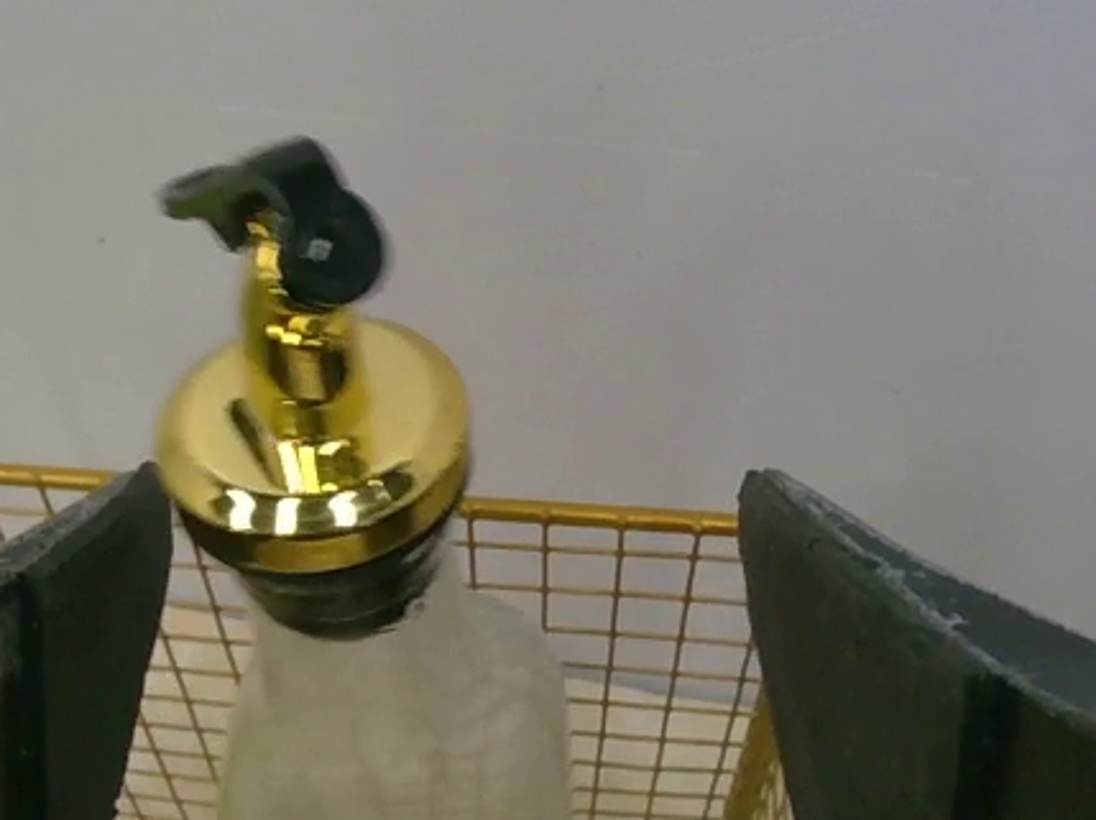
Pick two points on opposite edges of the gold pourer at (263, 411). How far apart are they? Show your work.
Actual span ≈ 3.2 cm
Edge pixels: (159, 464), (417, 335)
Span in the image = √((417 - 159)² + (464 - 335)²) = 288 px
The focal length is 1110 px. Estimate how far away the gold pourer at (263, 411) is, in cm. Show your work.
Distance from the camera = focal length × actual span / span in the image = 1110 × 3.2 / 288 = 12.3 cm
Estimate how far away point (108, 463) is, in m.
0.413
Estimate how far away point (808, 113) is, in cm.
25.9
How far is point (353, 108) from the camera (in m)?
0.286
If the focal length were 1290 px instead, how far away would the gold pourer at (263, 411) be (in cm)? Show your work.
Distance from the camera = focal length × actual span / span in the image = 1290 × 3.2 / 288 = 14.3 cm
